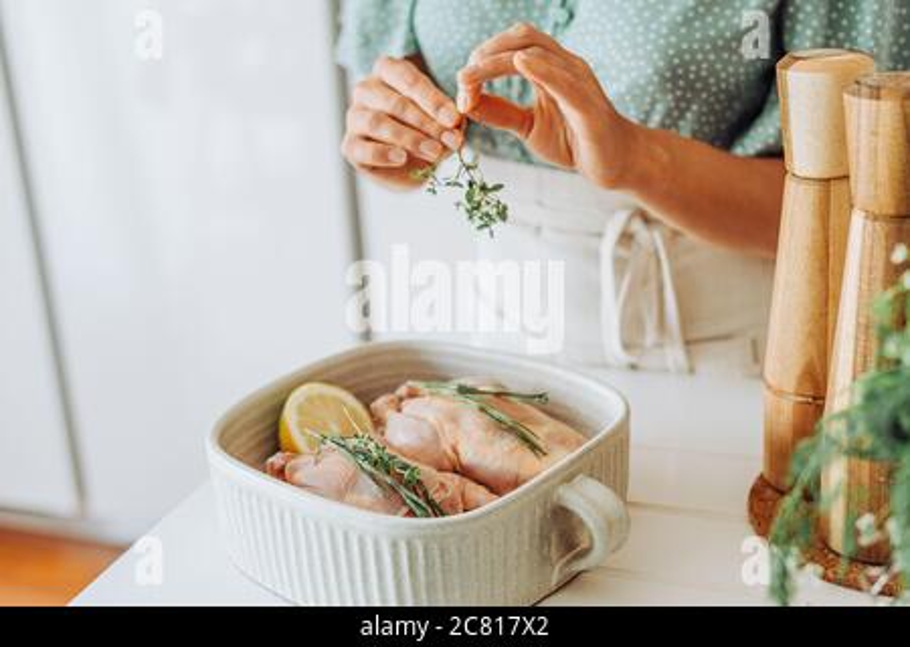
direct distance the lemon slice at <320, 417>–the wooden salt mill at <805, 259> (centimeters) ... 31.2
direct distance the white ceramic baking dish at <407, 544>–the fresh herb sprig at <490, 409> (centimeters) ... 13.2
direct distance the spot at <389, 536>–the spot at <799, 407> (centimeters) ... 26.8
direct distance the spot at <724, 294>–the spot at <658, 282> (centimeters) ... 5.1
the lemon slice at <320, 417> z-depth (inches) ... 48.4
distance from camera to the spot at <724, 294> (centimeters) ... 145.6
